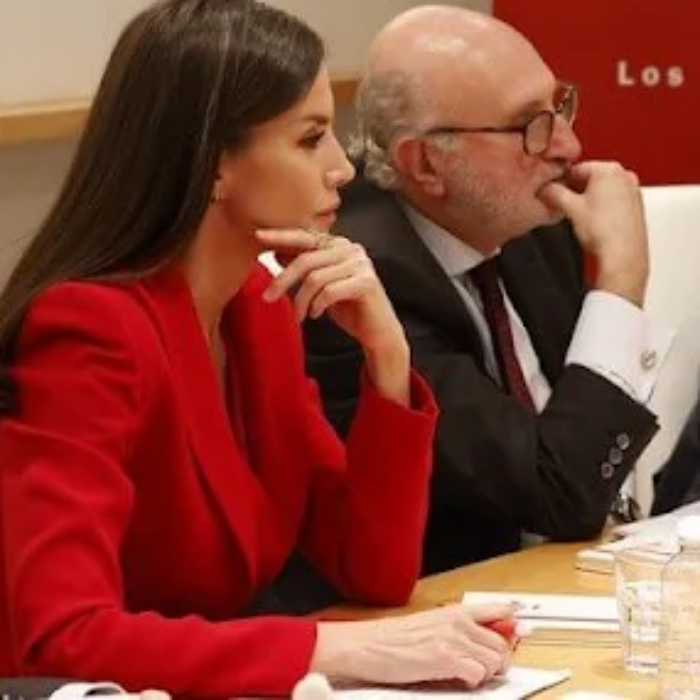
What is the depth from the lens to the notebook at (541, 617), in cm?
243.8
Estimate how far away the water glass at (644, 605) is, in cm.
228.3
